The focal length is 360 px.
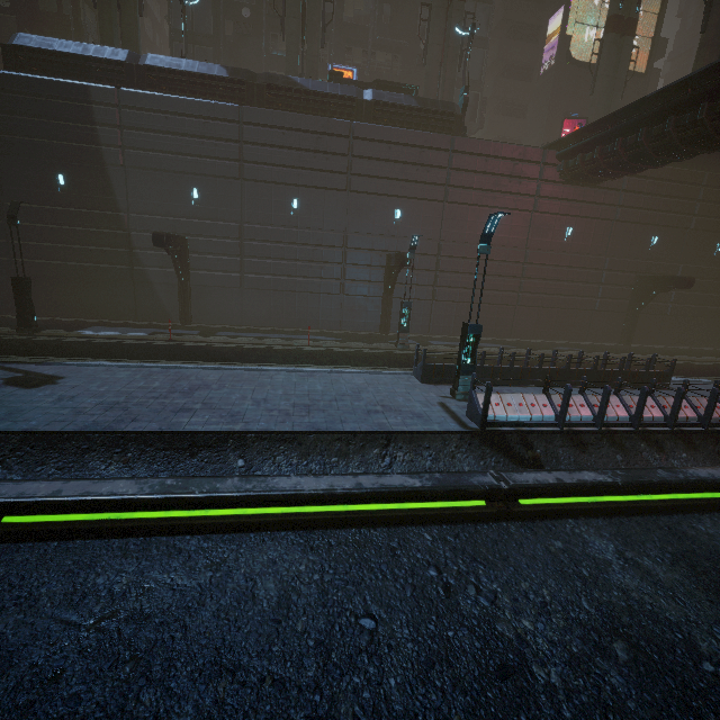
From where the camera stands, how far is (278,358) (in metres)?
15.2

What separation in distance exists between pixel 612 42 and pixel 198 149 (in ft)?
95.7

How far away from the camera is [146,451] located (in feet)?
26.4

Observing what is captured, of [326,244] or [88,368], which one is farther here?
[326,244]

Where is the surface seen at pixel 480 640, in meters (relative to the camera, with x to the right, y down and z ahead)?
(1.71, 3.98, 5.10)

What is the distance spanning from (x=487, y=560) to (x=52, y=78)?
89.3 feet

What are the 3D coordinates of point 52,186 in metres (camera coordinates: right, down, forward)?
(-16.24, -9.17, 19.00)

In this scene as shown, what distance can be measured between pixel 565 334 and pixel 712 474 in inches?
732

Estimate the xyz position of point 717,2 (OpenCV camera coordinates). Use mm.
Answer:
(18604, -18604, 18750)

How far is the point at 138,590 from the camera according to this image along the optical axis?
5.48 meters

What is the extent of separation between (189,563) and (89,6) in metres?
40.8

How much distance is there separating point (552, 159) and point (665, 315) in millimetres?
14699

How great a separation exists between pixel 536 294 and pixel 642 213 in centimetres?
875

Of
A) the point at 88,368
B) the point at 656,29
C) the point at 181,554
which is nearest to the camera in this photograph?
the point at 181,554

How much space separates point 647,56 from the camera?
31.3 m

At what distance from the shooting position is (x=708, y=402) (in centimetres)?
1062

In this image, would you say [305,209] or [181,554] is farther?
[305,209]

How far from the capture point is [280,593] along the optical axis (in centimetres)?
560

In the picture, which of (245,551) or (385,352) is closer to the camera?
(245,551)

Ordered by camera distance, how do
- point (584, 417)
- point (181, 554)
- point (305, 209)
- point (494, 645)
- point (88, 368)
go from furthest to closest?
point (305, 209) > point (88, 368) > point (584, 417) > point (181, 554) > point (494, 645)

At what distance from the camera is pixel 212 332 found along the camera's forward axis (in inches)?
771

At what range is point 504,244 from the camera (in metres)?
23.5

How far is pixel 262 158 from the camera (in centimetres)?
1995
